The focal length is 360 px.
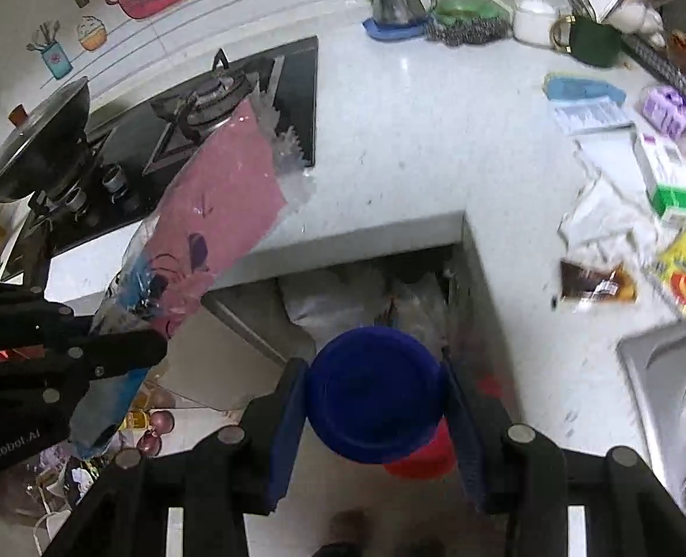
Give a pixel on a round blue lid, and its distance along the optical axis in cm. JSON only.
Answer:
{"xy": [373, 396], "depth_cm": 10.6}

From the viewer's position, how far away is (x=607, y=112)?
0.29 metres

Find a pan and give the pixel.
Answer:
(51, 132)

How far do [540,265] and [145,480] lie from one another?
0.27 metres

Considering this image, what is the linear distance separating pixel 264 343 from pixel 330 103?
1.352 ft

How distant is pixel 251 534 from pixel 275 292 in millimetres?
777

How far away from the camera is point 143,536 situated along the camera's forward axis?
0.05 m

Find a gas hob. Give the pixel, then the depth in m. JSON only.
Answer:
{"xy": [221, 108], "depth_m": 0.437}

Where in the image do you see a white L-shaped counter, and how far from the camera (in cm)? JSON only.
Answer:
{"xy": [403, 138], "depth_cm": 35.2}

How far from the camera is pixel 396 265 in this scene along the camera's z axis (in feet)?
2.33

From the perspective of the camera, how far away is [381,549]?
753 mm

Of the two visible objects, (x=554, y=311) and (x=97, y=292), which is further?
(x=97, y=292)

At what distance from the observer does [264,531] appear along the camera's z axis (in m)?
0.85

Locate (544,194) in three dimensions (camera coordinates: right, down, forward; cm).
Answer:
(17.9, -7.6, 27.3)

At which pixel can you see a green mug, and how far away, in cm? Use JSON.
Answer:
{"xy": [590, 38], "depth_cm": 33.1}

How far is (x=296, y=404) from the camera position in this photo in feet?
0.33

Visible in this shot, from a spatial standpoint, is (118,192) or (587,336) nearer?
(587,336)

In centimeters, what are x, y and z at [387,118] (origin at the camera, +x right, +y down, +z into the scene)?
(4.8, -18.4, 37.6)

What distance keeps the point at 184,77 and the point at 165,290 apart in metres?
0.70

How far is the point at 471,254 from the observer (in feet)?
0.95

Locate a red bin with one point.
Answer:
[423,460]

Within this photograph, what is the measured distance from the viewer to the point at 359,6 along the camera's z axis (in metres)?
0.54

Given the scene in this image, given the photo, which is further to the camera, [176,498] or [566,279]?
[566,279]
